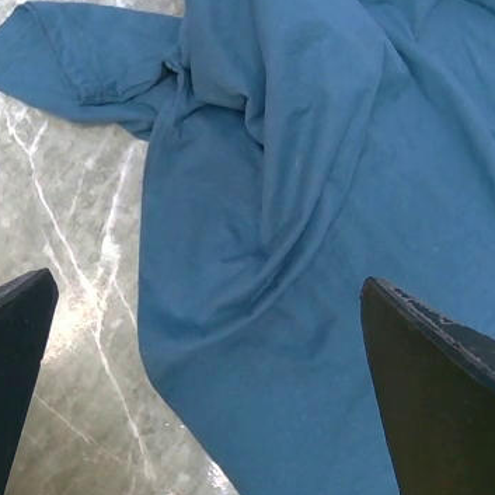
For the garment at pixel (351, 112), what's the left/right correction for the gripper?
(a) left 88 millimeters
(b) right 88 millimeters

(b) right 88 millimeters

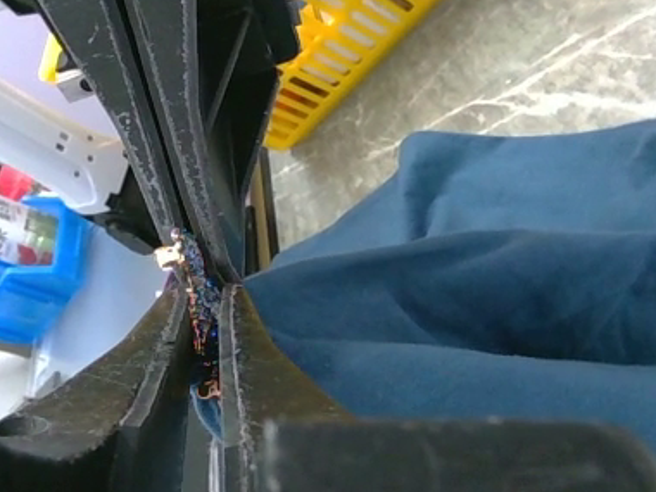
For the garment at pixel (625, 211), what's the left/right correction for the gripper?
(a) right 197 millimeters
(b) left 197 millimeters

(a) right 197 millimeters

